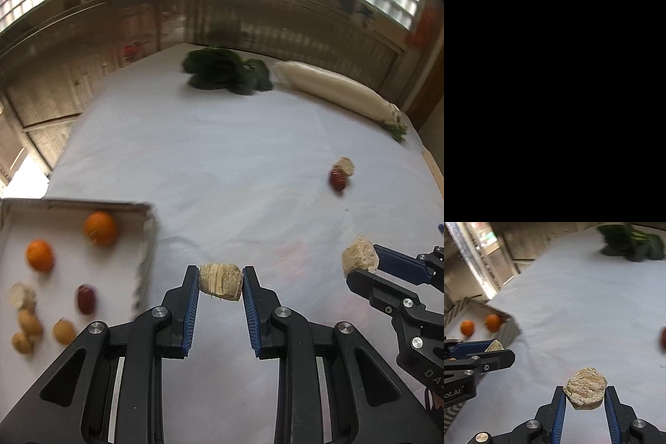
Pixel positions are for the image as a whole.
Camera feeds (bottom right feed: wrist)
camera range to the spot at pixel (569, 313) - 27.0 centimetres.
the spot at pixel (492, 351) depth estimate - 16.4 centimetres.
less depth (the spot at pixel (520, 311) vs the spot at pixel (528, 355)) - The spot at pixel (528, 355).
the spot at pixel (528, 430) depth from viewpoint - 7.1 centimetres.
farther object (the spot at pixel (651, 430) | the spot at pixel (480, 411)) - The spot at pixel (480, 411).
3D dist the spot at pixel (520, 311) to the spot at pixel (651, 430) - 29.3 centimetres.
